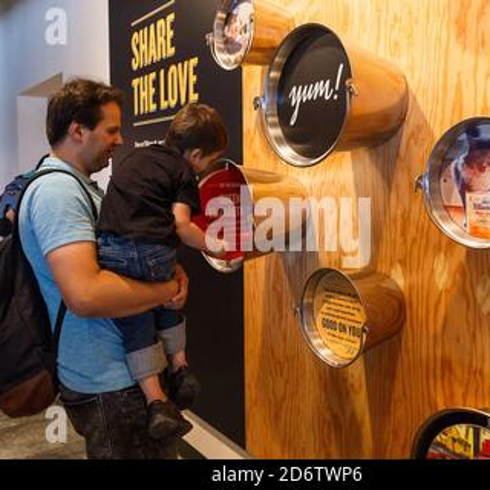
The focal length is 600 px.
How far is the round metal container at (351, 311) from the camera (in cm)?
176.8
